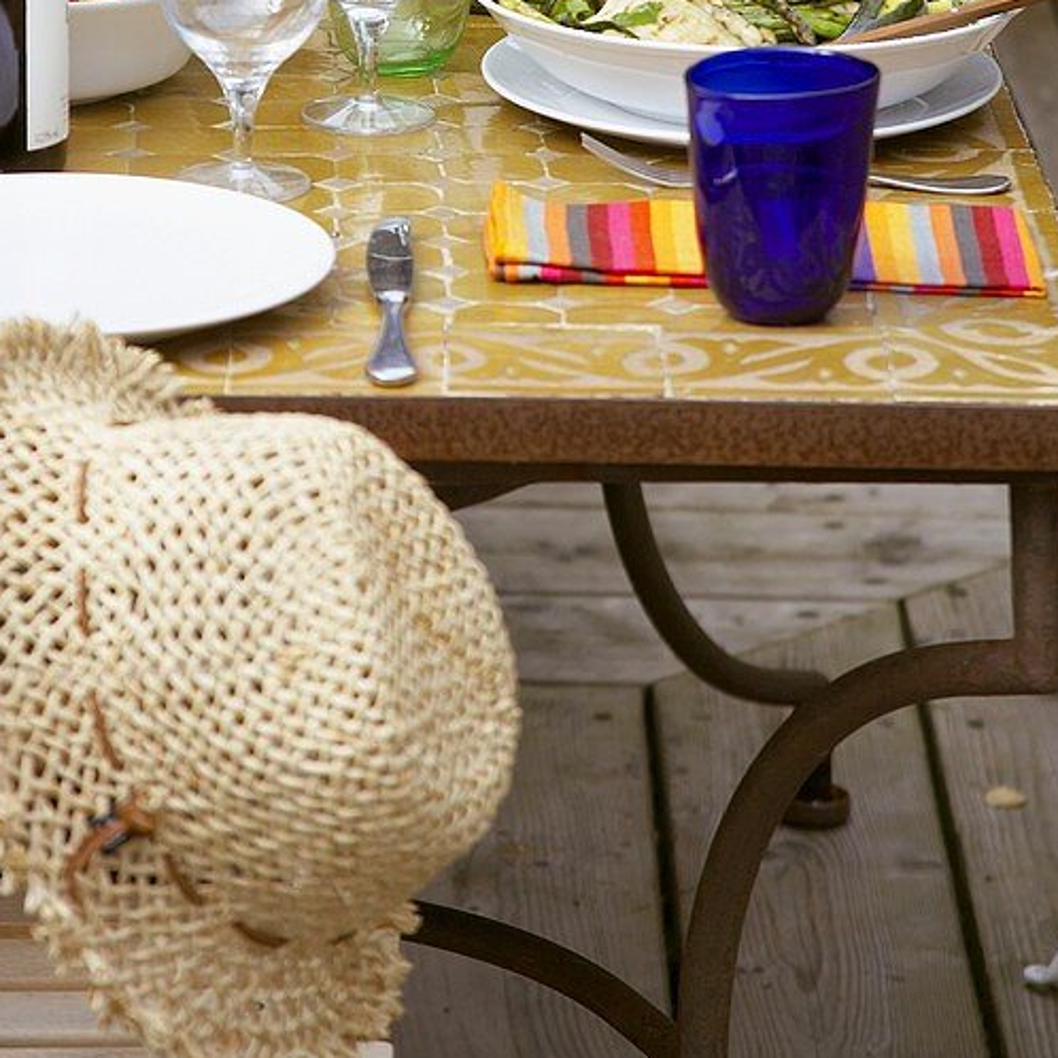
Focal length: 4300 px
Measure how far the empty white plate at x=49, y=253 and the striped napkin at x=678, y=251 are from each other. About 0.31 metres.
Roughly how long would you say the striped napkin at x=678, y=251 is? About 0.27 metres.
